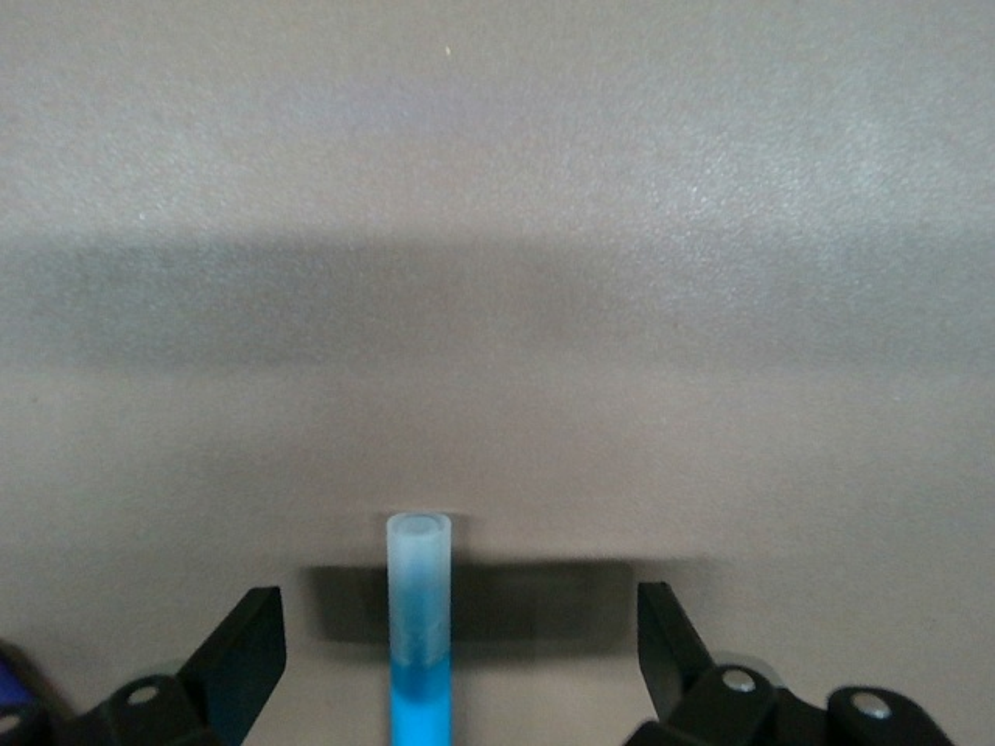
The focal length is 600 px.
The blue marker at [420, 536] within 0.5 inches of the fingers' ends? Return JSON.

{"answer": false}

